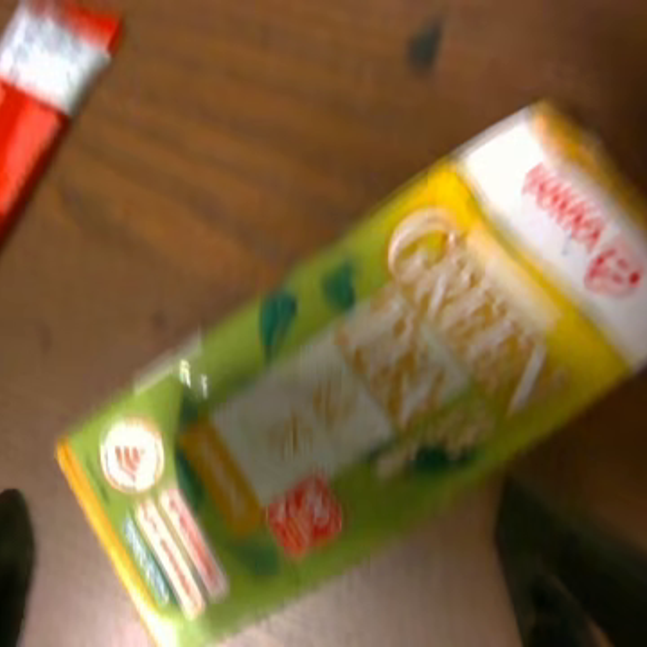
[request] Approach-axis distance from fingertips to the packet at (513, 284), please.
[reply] About 0.038 m
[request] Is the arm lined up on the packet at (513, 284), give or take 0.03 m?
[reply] No
